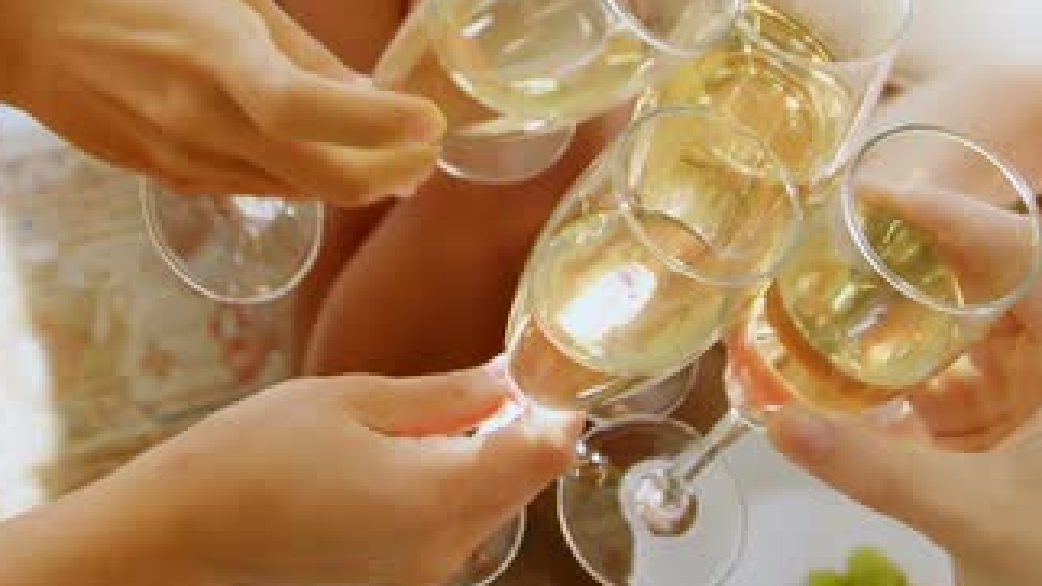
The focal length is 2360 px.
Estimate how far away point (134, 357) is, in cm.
102.9
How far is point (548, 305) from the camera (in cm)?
67.1
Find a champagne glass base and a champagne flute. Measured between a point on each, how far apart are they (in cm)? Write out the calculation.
Champagne glass base: at (629, 532), depth ≈ 86.3 cm
Champagne flute: at (506, 53), depth ≈ 67.8 cm
Difference across the image ≈ 17.9 cm
Depth difference = 86.3 - 67.8 = 18.5 cm
Total distance = sqrt(difference across the image^2 + depth difference^2) = sqrt(17.9^2 + 18.5^2) = 25.7 cm
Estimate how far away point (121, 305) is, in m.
1.04
